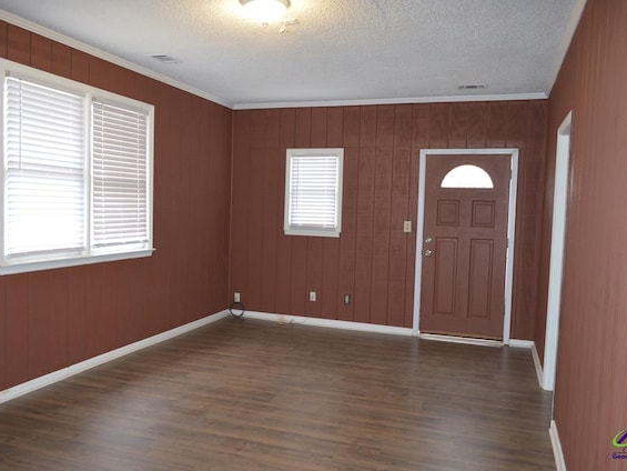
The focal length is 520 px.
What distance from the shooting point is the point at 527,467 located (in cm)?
283

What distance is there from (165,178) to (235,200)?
1412 mm

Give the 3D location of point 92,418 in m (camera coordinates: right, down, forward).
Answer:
(-1.39, 1.14, 3.25)

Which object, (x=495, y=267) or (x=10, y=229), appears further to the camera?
(x=495, y=267)

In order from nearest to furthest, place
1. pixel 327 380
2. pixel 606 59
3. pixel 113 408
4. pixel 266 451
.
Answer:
1. pixel 606 59
2. pixel 266 451
3. pixel 113 408
4. pixel 327 380

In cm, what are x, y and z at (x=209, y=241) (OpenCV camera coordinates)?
(-118, 7, 591)

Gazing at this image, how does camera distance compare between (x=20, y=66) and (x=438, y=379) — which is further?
(x=438, y=379)

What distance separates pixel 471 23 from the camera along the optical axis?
3.33m

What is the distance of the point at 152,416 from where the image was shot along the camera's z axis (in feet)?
10.9

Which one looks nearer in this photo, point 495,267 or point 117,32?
point 117,32

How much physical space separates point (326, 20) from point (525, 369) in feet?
11.0

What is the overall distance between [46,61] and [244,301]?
11.7ft

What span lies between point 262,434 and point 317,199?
132 inches

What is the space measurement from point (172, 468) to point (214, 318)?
11.3ft

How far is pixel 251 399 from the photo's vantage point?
3.68 metres

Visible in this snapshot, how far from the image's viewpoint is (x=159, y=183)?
16.2 feet

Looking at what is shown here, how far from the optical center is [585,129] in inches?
106

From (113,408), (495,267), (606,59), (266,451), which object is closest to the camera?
(606,59)

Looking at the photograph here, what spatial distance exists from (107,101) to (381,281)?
3.33 metres

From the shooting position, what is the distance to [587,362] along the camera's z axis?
2.23 meters

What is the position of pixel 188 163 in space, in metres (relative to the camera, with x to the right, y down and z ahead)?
(-1.30, -0.74, 5.38)

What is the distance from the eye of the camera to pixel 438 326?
18.6ft

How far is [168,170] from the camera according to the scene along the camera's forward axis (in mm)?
5053
